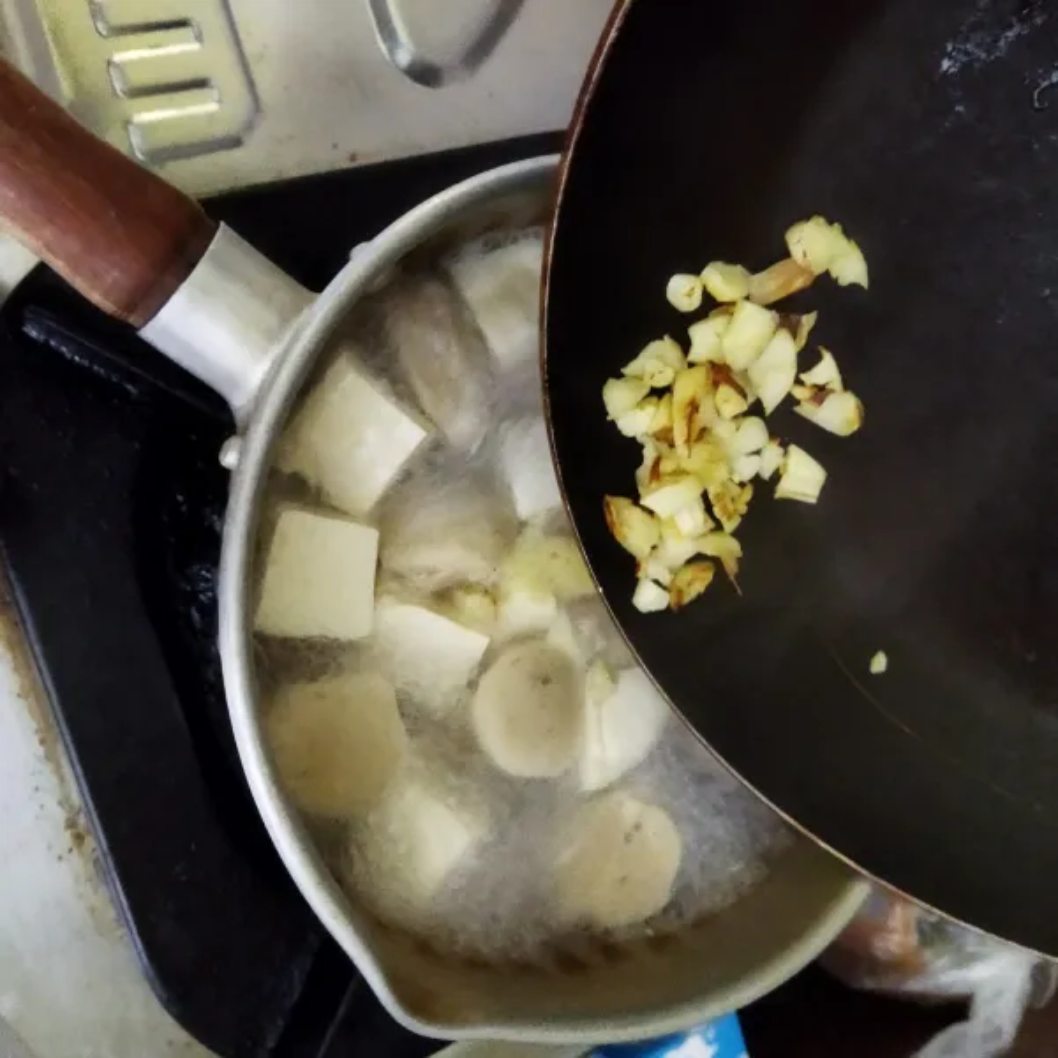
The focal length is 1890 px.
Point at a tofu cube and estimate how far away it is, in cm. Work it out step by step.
Position in the image: (351, 438)
Endpoints: (348, 514), (351, 357)
Span in pixels = √((351 − 348)² + (514 − 357)²) = 157 px
Actual span ≈ 3.6 cm
Depth = focal length × actual span ÷ span in pixels = 1890 × 3.6 ÷ 157 = 43.3 cm
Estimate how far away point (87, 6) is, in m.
0.427
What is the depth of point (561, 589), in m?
0.465
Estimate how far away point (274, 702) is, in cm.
43.9
